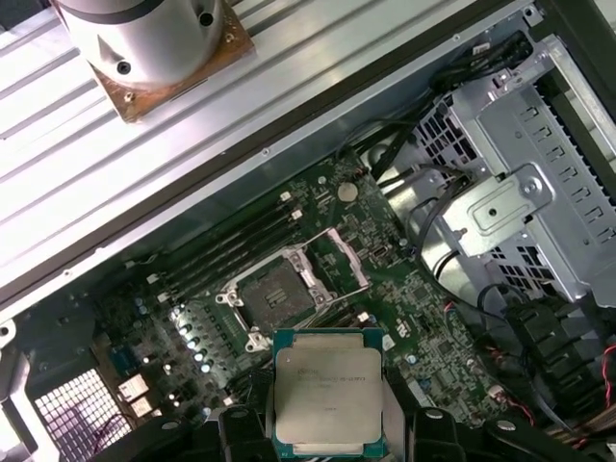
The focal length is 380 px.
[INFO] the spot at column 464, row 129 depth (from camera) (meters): 0.30
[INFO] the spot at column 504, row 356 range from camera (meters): 0.37
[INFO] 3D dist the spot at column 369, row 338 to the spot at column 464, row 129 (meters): 0.22
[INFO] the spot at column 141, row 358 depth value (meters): 0.36
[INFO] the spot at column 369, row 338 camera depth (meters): 0.16
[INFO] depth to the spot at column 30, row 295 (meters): 0.22
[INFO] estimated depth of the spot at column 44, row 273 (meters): 0.22
